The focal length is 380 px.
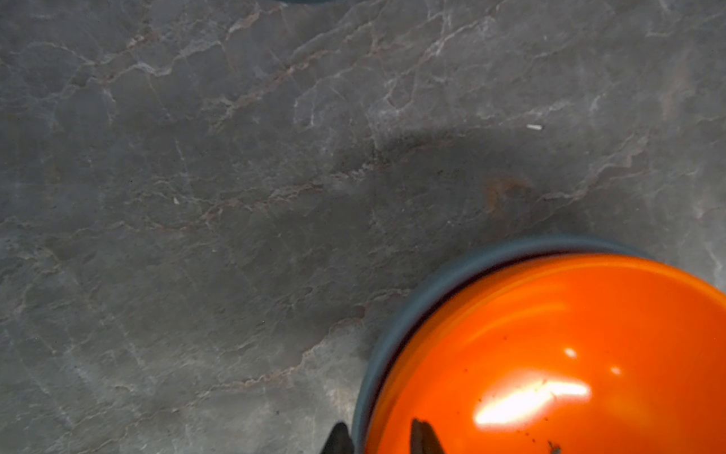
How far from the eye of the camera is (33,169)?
5.66 inches

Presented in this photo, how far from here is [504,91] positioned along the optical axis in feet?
0.46

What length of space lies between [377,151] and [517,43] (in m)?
0.06

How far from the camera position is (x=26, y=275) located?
14.8 cm

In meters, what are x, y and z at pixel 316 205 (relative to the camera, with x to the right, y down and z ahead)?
(-0.017, -0.008, 0.144)

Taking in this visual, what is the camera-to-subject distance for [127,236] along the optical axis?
0.15 metres

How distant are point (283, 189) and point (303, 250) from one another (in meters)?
0.02

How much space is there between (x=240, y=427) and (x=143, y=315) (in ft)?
0.18

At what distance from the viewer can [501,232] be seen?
0.472ft

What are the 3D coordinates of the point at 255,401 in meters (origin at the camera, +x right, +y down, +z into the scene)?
(-0.041, 0.064, 0.151)

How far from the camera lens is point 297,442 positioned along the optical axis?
152 millimetres

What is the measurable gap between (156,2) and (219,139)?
0.162ft

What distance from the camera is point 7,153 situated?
143 mm

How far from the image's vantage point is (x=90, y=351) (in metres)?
0.15

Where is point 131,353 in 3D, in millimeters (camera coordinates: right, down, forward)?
(-88, 45, 150)

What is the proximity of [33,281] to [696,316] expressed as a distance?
8.41 inches

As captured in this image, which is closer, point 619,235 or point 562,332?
point 562,332

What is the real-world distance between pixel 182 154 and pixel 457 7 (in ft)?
0.37

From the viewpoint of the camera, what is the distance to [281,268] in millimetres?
146

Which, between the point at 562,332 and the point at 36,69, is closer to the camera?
the point at 562,332

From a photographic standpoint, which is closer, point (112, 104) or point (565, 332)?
point (565, 332)
